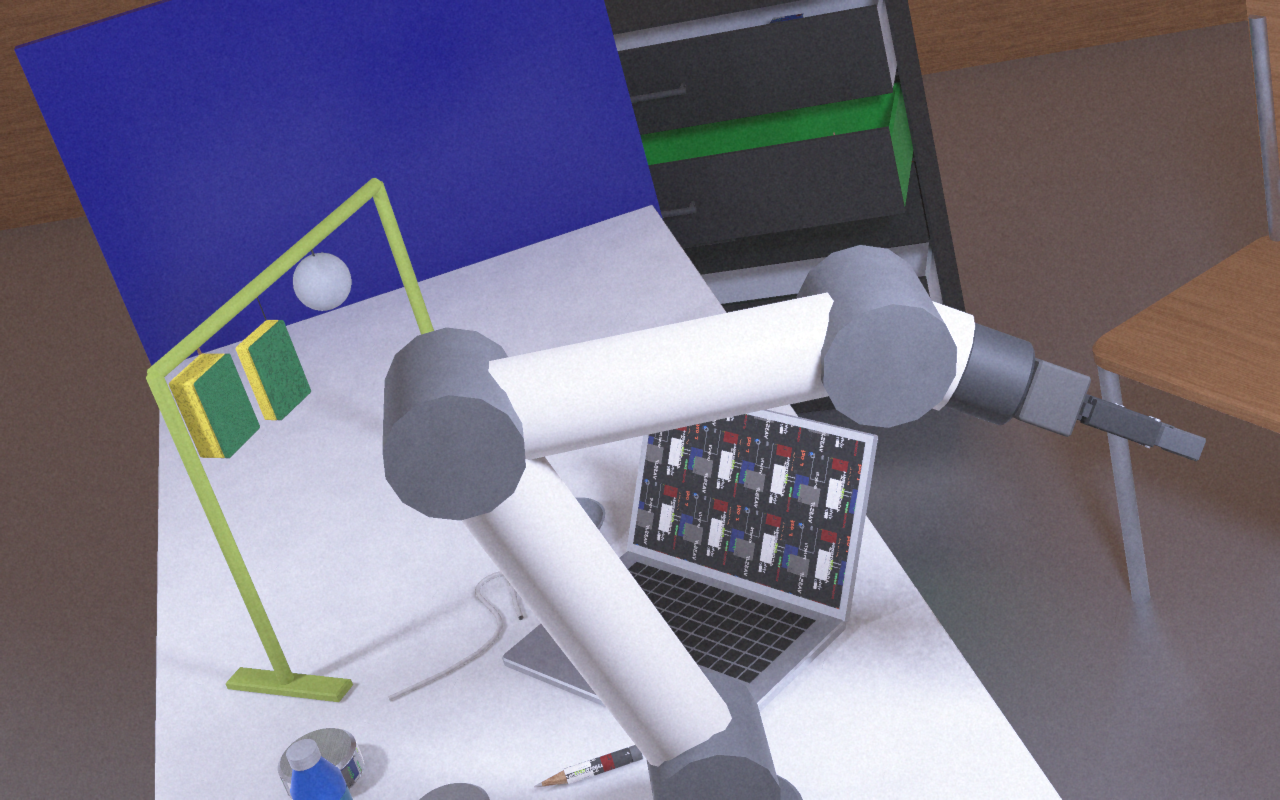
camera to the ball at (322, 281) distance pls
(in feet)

6.9

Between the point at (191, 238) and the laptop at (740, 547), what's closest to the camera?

laptop at (740, 547)

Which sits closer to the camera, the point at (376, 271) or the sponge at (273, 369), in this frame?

sponge at (273, 369)

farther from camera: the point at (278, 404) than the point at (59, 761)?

No

